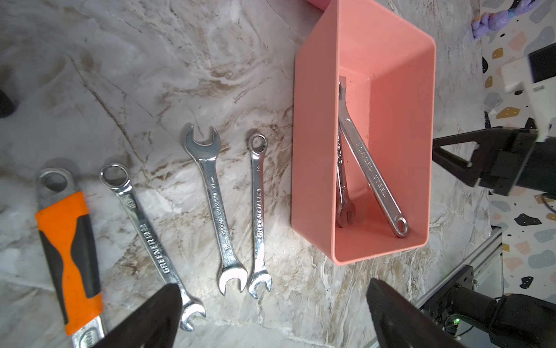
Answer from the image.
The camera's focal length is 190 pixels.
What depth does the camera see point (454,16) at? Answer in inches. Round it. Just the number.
16
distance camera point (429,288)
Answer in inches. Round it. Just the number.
16
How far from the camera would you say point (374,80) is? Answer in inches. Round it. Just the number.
11
